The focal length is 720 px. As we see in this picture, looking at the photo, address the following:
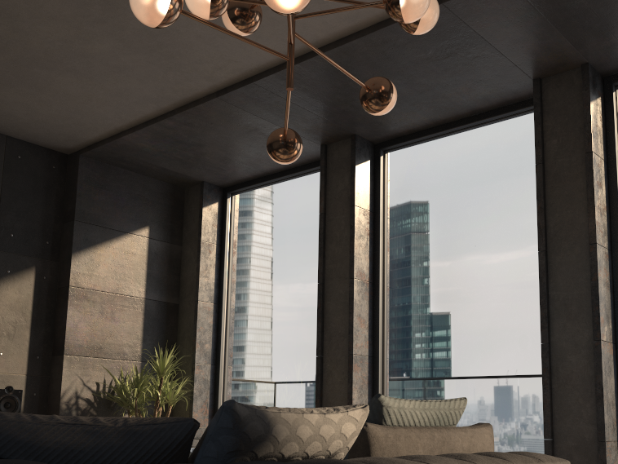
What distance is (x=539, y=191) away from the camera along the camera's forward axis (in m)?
4.78

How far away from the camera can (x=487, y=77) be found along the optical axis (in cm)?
499

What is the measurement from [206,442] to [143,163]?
5478mm

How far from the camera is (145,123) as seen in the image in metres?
5.98

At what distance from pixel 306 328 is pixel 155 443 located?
4.78 metres

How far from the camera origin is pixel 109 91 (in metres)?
5.47

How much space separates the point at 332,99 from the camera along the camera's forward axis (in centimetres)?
539

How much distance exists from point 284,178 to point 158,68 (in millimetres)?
2053

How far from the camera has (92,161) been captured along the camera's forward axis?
6.70 meters

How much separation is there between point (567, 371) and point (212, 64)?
10.1 ft

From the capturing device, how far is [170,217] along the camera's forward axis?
23.8 ft

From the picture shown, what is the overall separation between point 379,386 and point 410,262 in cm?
101

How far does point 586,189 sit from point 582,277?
57cm

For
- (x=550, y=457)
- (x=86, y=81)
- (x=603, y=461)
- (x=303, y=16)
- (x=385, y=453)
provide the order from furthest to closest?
(x=86, y=81), (x=603, y=461), (x=303, y=16), (x=550, y=457), (x=385, y=453)

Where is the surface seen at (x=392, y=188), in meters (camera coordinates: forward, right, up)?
(5.99, 0.69, 0.35)

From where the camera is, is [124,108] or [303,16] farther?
[124,108]

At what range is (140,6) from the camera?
8.68 ft

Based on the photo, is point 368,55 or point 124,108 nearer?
point 368,55

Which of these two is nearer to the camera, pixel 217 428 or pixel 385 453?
pixel 217 428

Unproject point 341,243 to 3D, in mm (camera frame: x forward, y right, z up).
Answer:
(5884, 263, -96)

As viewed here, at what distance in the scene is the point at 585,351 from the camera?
436cm

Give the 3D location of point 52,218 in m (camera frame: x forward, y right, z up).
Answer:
(6.51, -2.29, 0.12)

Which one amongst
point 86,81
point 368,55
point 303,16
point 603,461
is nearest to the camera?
point 303,16
